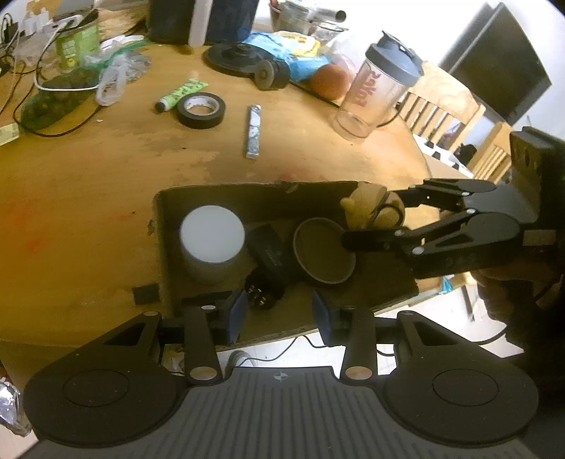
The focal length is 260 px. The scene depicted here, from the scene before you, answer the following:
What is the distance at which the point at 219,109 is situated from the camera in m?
0.324

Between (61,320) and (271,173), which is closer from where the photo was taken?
(61,320)

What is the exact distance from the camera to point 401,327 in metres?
0.083

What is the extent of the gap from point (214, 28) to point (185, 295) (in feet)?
1.689

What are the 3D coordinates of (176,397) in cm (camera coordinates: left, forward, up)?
(2.4, 5.0, -3.8)

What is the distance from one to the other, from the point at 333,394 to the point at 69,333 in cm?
24.2

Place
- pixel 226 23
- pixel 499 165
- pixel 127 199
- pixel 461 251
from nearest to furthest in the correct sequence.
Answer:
pixel 461 251 < pixel 127 199 < pixel 226 23 < pixel 499 165

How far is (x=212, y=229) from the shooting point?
7.49 inches

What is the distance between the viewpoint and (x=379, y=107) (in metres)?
0.335

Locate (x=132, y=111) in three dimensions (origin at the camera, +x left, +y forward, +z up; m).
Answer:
(0.210, 0.300, 0.178)

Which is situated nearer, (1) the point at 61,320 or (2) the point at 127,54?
(1) the point at 61,320

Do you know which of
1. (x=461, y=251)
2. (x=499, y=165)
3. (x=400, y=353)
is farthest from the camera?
(x=499, y=165)

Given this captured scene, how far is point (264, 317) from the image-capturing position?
226mm

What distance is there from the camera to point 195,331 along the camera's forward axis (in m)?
0.082

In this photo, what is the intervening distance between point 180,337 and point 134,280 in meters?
0.158

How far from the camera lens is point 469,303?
1.180 m

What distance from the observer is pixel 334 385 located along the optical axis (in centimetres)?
5.6

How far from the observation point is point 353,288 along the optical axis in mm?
262

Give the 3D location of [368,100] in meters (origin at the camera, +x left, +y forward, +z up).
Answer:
(-0.131, 0.334, 0.201)

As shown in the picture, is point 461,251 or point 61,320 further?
point 61,320

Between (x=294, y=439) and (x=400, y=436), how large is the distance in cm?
2.2

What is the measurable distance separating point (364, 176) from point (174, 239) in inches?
11.26

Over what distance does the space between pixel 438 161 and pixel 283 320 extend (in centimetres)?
58.2
